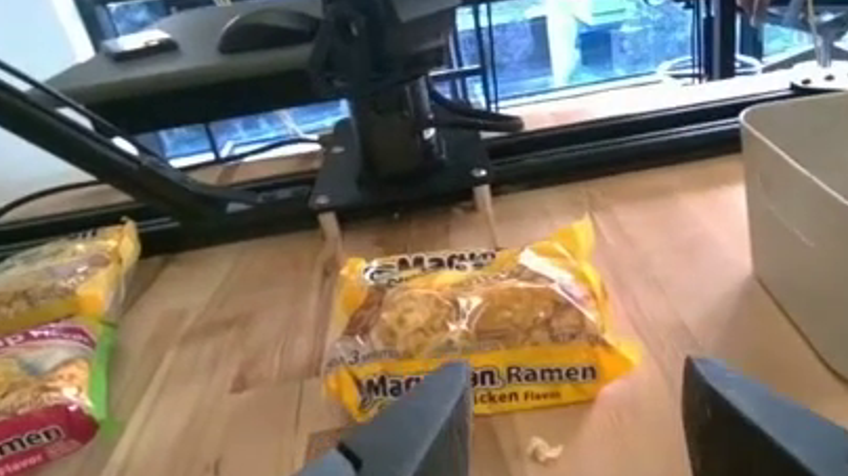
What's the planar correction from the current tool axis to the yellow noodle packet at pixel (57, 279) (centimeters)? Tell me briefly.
It's 26.4 centimeters left and 8.0 centimeters down.
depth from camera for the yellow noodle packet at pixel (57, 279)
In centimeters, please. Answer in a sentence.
In camera coordinates, the yellow noodle packet at pixel (57, 279) has a depth of 36.7 centimeters.
